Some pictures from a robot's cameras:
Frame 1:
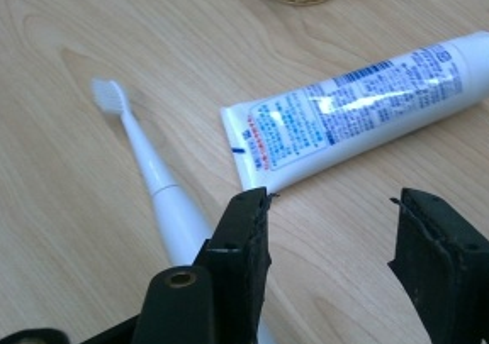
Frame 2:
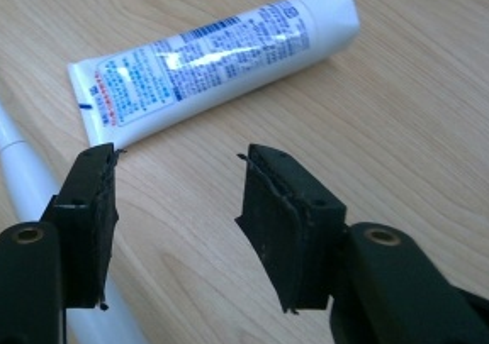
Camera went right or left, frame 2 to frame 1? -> left
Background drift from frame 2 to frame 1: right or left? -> right
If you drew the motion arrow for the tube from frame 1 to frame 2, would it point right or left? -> left
